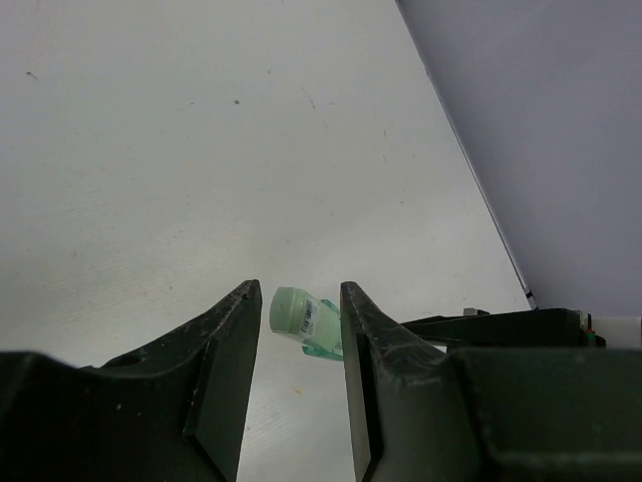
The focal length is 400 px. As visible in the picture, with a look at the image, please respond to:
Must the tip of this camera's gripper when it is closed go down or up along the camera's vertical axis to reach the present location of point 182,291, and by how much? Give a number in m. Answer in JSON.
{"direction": "down", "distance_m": 0.030}

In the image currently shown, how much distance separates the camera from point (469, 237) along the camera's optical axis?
24.99 inches

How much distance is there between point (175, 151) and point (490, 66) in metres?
0.545

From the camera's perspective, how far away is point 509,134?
668 millimetres

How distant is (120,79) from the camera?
0.412 metres

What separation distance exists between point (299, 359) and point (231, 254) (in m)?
0.138

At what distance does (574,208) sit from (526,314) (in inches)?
20.59

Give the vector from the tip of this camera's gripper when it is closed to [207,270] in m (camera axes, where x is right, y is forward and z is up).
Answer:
(-0.105, 0.259, -0.010)

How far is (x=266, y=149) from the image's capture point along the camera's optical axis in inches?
18.99

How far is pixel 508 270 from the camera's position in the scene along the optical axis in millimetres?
664

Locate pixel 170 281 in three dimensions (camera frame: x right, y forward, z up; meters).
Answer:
(-0.141, 0.387, -0.036)

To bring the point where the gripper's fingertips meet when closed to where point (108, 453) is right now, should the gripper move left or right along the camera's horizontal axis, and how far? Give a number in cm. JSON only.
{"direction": "left", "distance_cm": 2.0}

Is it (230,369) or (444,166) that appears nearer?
(230,369)

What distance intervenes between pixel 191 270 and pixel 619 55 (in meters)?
0.623

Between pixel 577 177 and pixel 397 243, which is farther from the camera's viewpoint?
pixel 577 177

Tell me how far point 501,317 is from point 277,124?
37.3 cm

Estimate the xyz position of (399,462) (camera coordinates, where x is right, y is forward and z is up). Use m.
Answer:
(0.014, 0.062, -0.034)

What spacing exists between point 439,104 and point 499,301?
350 mm

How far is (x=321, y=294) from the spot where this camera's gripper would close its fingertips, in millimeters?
323

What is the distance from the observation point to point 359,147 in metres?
0.562

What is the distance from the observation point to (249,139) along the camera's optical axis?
18.64 inches

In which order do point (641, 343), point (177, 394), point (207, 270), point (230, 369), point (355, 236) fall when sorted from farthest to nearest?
1. point (355, 236)
2. point (207, 270)
3. point (641, 343)
4. point (230, 369)
5. point (177, 394)

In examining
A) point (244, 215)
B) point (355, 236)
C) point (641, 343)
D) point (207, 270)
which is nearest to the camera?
point (641, 343)

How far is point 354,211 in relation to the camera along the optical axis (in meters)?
0.528

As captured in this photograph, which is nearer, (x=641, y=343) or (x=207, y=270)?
(x=641, y=343)

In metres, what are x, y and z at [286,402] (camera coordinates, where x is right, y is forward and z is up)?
(-0.029, 0.415, -0.166)

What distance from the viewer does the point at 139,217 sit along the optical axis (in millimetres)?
388
